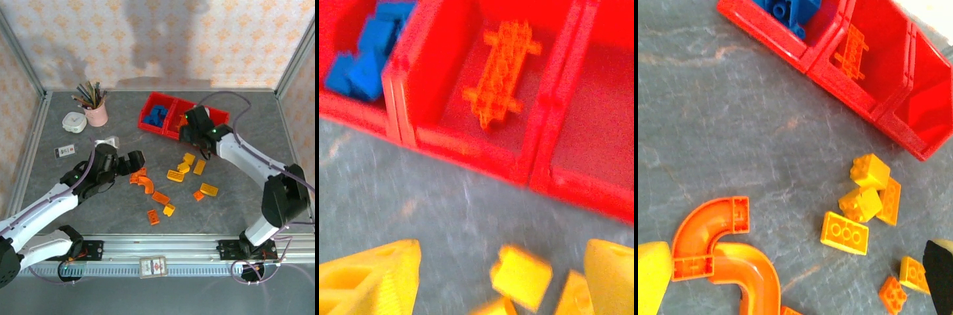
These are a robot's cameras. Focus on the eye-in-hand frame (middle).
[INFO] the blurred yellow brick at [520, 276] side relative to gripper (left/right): Right
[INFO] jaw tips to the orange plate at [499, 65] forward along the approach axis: 7.5 inches
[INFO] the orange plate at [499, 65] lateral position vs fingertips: Left 0.1 inches
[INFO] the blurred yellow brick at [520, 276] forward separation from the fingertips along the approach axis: 2.7 inches
